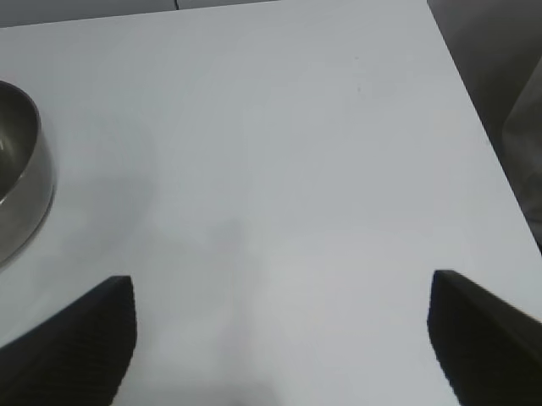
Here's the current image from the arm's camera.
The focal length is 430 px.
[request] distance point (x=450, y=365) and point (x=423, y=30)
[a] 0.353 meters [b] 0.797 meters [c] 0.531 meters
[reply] c
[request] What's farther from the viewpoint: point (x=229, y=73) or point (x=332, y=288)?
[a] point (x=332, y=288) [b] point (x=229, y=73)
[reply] b
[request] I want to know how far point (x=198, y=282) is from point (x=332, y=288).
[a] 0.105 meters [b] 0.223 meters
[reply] a
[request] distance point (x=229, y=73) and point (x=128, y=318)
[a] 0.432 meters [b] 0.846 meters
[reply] a
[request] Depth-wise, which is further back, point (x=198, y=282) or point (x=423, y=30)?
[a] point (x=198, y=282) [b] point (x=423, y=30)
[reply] b
